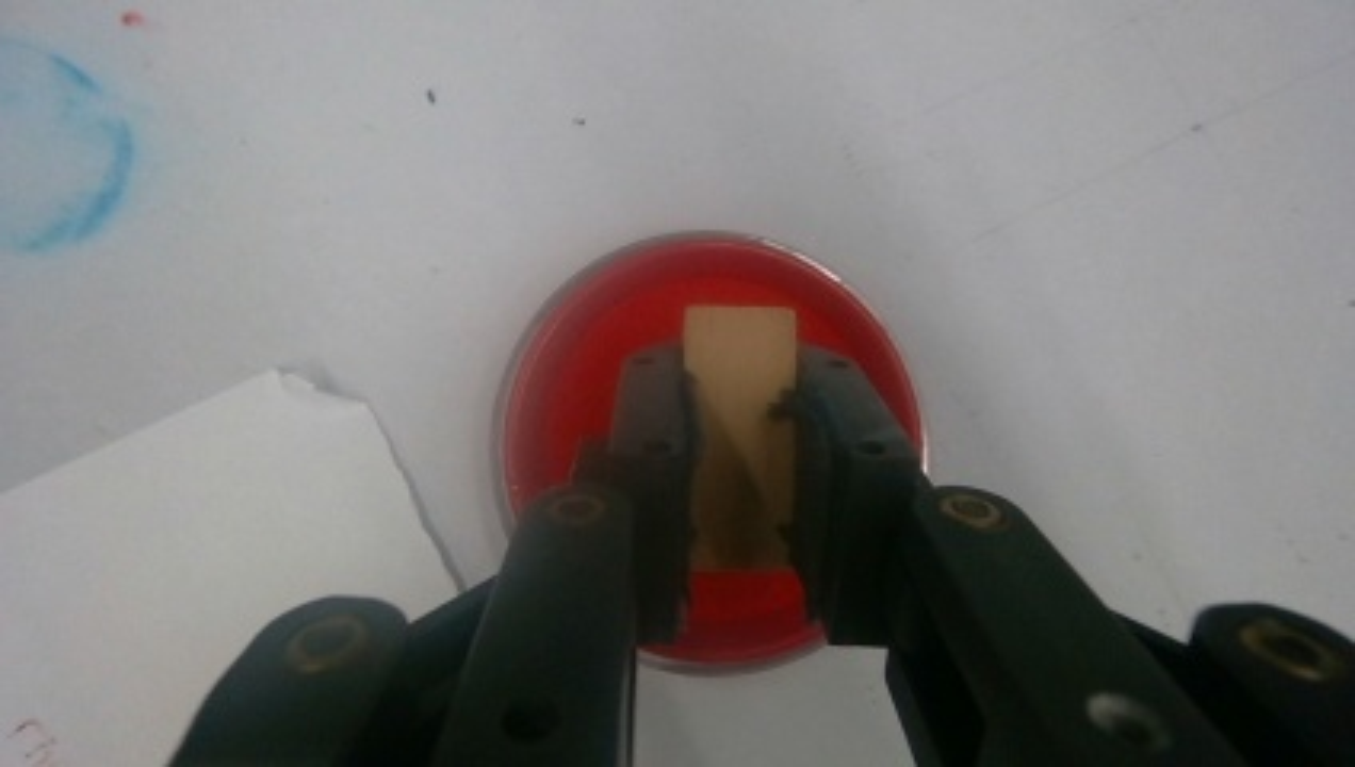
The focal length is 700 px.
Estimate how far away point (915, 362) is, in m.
0.146
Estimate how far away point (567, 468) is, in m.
0.124
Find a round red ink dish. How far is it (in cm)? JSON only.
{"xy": [608, 314], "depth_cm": 12.8}
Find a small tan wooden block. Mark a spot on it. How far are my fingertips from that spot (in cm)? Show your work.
Where the fingertips would meet: at (731, 423), depth ≈ 11.2 cm
Small tan wooden block: at (736, 337), depth ≈ 9.4 cm
Ahead = object depth - fingertip depth = 9.4 - 11.2 = -1.8 cm
Right of the fingertips ≈ -0.1 cm
Down from the fingertips ≈ -1.3 cm
Total distance = sqrt(ahead^2 + right^2 + down^2) = sqrt((-1.8)^2 + (-0.1)^2 + (-1.3)^2) = 2.2 cm
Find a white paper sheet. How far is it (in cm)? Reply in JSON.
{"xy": [238, 516], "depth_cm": 12.7}
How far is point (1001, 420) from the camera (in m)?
0.146
